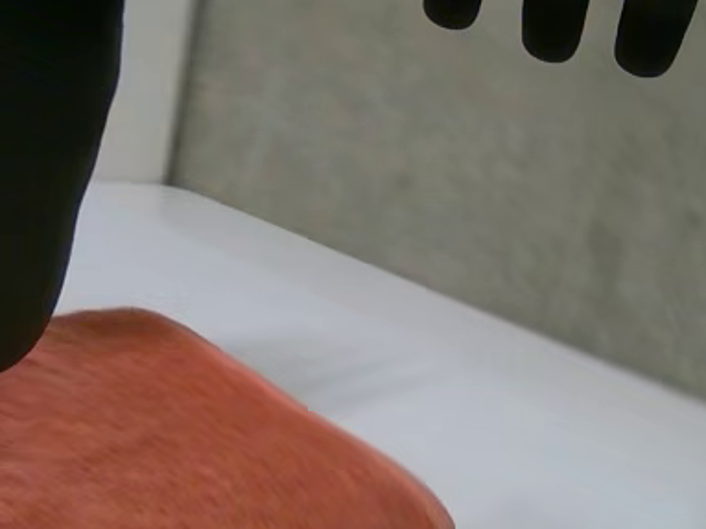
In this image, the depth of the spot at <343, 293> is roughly 68.5cm.
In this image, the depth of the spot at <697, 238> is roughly 62.1cm.
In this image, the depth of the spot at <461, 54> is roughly 75.3cm.
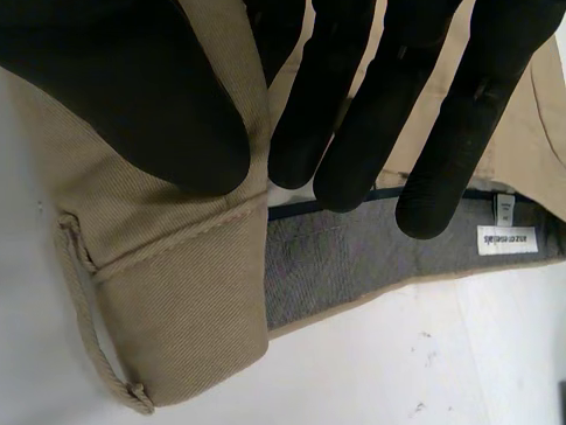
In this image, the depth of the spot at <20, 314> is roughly 12.6cm.
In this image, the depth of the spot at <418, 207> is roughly 12.1cm.
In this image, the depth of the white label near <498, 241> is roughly 28.3cm.
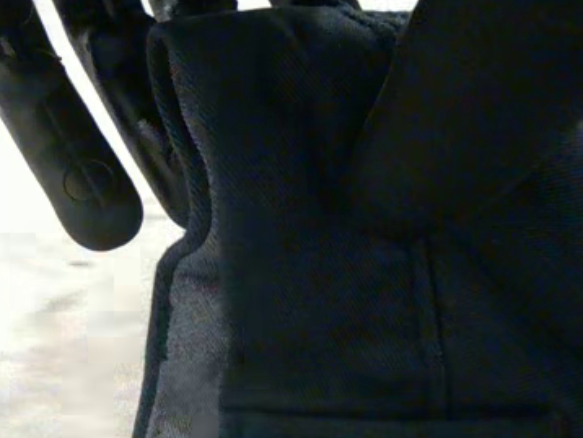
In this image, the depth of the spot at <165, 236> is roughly 80.3cm.
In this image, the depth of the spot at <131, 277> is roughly 74.3cm.
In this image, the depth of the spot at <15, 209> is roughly 73.9cm.
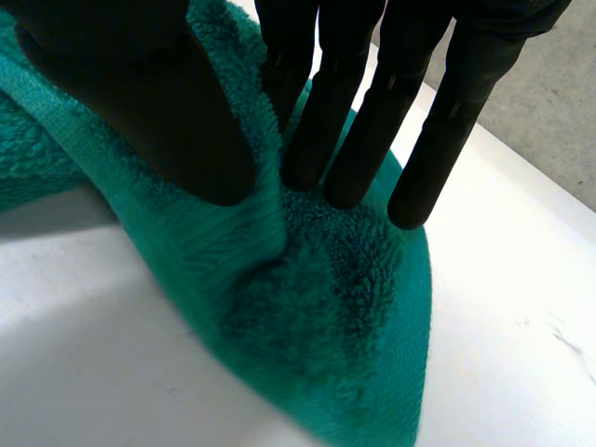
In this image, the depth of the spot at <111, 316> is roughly 10.1cm.
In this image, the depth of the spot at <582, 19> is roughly 44.3cm.
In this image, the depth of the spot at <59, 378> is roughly 8.7cm.
